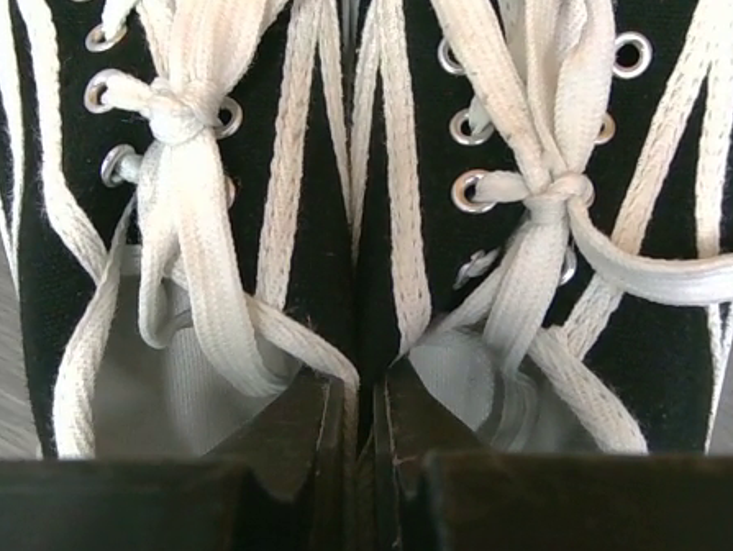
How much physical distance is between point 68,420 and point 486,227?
0.081 meters

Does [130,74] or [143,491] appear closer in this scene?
[143,491]

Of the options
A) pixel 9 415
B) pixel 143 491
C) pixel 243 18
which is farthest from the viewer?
pixel 9 415

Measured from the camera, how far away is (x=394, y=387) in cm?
11.0

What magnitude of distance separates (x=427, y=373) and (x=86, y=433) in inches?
2.44

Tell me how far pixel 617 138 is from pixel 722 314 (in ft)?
0.121

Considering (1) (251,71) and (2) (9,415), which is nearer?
(1) (251,71)

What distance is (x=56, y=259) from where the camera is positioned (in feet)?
0.382

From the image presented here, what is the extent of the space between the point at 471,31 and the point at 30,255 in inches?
3.50

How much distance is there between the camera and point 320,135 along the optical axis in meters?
0.116

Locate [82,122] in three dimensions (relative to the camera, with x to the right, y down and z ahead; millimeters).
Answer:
(-52, -28, 117)

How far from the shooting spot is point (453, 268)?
114 millimetres

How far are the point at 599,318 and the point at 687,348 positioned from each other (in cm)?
1.7

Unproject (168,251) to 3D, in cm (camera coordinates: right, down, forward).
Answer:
(-3.4, -0.4, 11.2)

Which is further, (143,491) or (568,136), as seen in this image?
(568,136)

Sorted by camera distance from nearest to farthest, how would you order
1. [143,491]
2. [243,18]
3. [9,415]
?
1. [143,491]
2. [243,18]
3. [9,415]

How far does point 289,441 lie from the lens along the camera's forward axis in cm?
8.6

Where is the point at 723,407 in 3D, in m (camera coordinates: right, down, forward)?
(0.129, 0.047, 0.230)

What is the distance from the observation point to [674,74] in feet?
0.368

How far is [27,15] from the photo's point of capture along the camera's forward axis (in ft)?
0.399

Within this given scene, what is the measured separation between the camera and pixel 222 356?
0.109m

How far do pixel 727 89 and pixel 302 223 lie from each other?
7.8 cm

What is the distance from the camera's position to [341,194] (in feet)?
0.386
